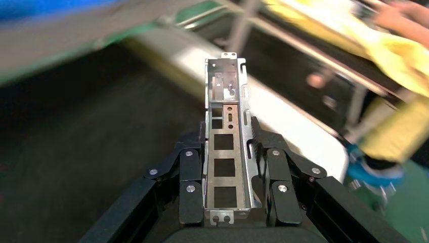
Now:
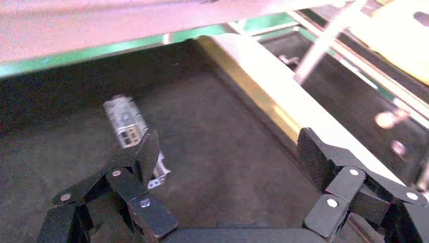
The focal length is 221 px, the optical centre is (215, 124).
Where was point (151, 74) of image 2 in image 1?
[83, 83]
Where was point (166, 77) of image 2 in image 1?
[100, 83]
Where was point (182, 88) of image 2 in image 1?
[117, 90]
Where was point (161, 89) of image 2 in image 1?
[97, 95]
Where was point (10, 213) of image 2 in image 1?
out of view
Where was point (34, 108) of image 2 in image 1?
out of view
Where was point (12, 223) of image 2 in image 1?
out of view
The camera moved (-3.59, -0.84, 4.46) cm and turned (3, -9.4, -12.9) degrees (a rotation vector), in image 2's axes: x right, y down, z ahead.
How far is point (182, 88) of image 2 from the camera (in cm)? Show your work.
Same point in image 1: (117, 90)
Lens distortion: small
With the camera's turn undone = (117, 90) rotated by (-3, 9.4, 12.9) degrees = (166, 87)
Disparity in x = 166 − 182 = -16 px
Pixels from centre = 166 − 215 = -49 px
Depth = (focal length × move right − pixels from centre × move ahead) ÷ disparity = (221 × (-3.59) − (-49) × 4.46) ÷ (-16) = (-793.39 − (-218.54)) ÷ (-16) = -574.85 ÷ (-16) = 35.9 cm
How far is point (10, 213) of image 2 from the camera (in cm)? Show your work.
Same point in image 1: out of view, so can't triangulate
Depth by eye ≈ 20.6 cm
